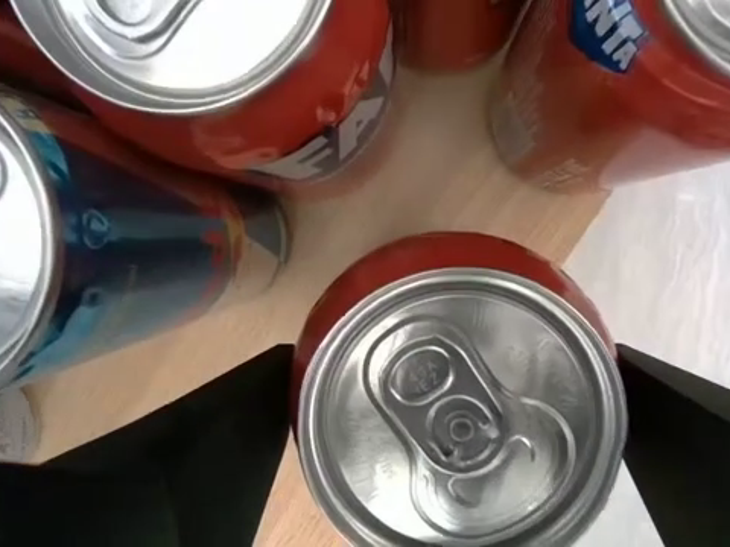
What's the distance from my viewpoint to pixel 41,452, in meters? 0.219 meters
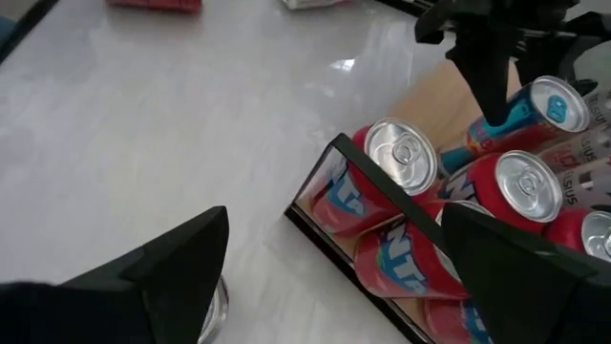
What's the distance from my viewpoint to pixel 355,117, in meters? 0.413 meters
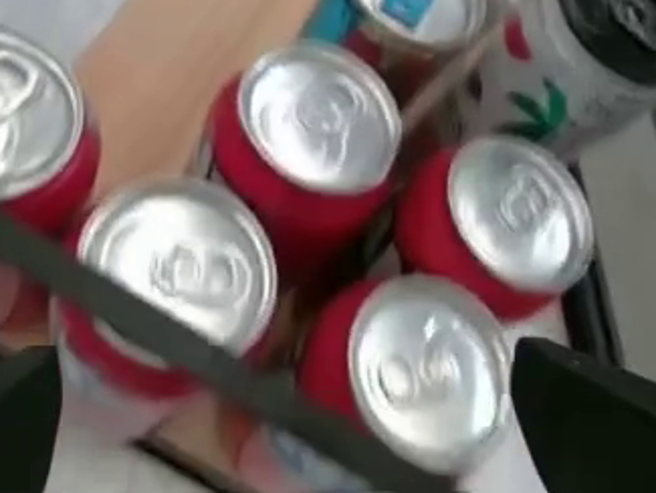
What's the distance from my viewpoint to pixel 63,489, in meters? 0.280 meters
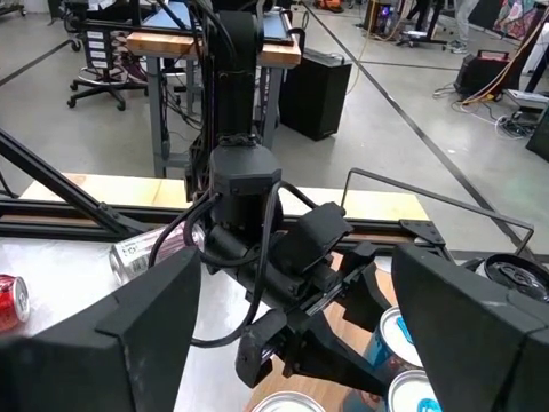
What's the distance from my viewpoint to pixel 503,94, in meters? 4.030 meters
